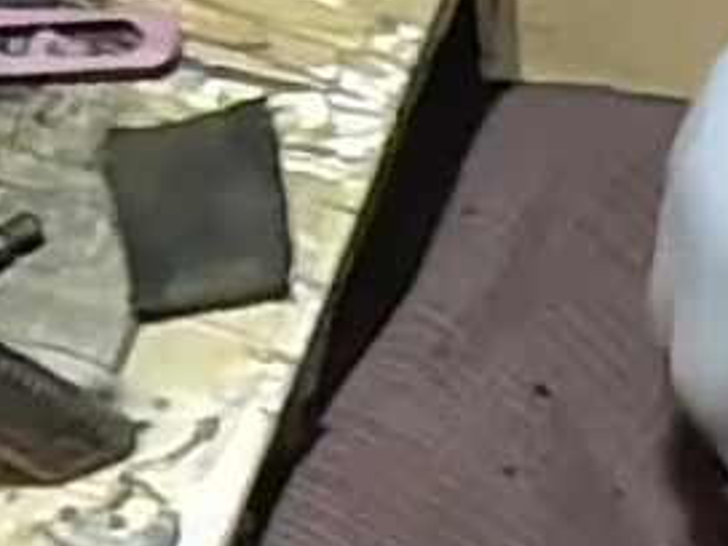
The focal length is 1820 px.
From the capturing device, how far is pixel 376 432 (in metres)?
0.524

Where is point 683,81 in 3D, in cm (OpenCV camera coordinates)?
(20.8, -12.5, 116.7)

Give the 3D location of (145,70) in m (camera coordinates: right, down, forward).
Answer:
(-0.065, -0.061, 0.549)

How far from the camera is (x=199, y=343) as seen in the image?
51.4 cm

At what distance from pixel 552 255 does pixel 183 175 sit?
0.382 ft

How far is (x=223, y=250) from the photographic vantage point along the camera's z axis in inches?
20.52

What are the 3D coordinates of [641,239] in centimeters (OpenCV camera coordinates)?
(8.7, -1.0, 56.8)

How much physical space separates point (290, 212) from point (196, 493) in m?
0.086

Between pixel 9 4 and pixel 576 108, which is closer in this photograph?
pixel 9 4

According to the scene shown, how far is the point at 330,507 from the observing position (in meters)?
0.516

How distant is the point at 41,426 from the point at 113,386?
1.35 inches

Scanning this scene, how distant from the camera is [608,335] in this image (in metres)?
0.560

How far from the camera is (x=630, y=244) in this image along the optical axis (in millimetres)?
568

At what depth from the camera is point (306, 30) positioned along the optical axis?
553 millimetres

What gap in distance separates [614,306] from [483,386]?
0.055 metres

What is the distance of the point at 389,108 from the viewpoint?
1.781 ft

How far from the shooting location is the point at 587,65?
1172mm

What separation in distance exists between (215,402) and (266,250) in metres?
0.046

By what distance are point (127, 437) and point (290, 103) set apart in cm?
11.2

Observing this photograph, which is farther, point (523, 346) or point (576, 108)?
point (576, 108)
